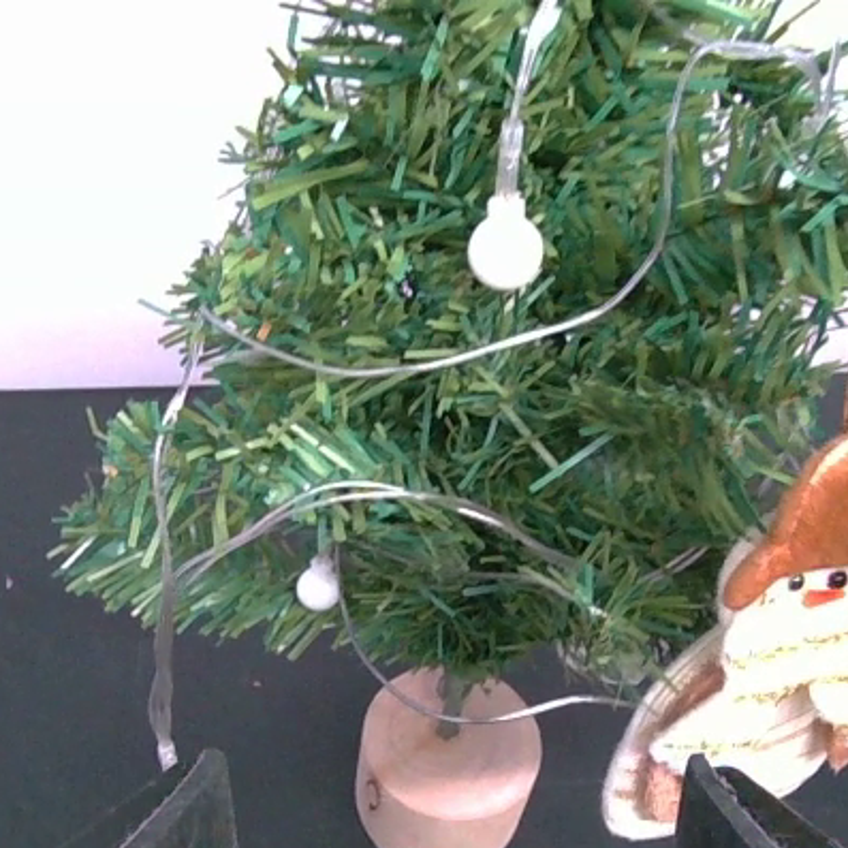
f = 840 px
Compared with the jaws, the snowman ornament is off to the right.
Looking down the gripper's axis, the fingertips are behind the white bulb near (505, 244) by 10.3 centimeters.
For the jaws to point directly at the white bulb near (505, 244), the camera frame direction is up.
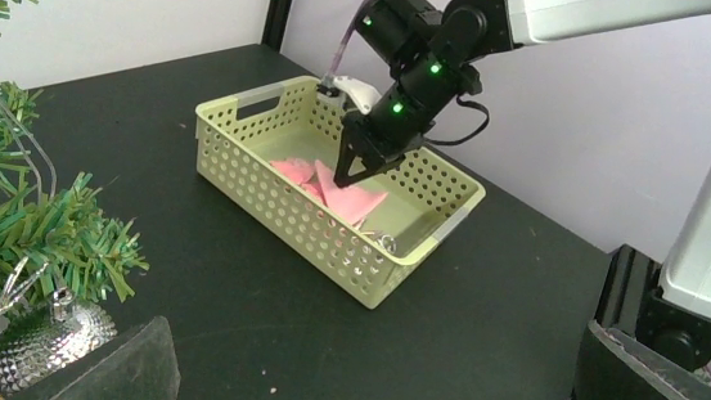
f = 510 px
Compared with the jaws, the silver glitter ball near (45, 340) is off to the left.
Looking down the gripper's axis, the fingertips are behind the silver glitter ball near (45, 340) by 8.3 centimeters.
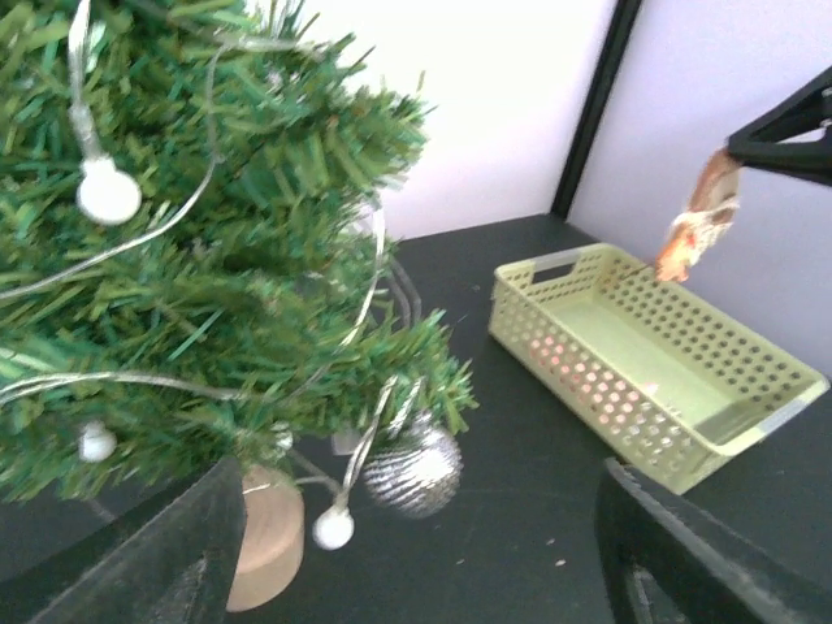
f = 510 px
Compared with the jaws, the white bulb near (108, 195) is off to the left.
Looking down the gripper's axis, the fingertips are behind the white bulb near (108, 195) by 7.0 centimeters.
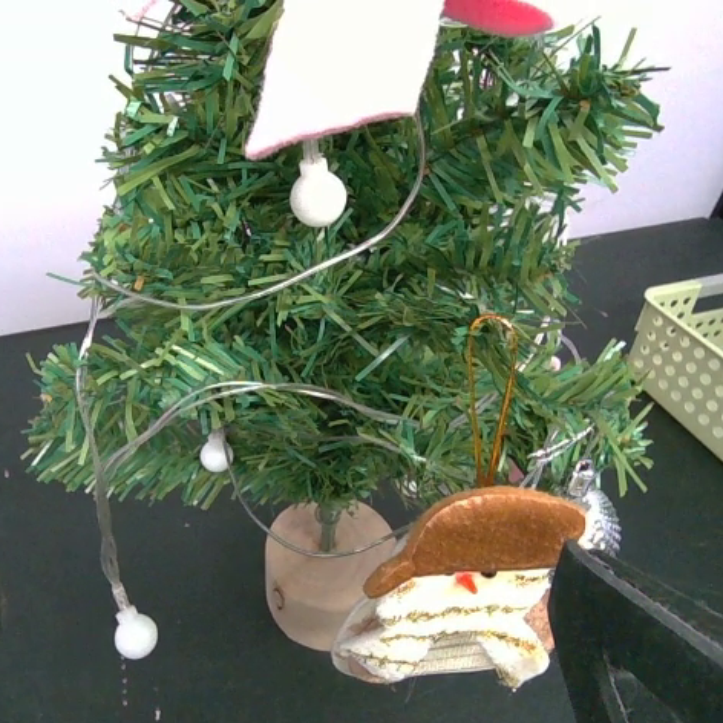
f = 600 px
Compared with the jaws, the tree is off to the right.
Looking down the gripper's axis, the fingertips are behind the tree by 8.2 centimeters.
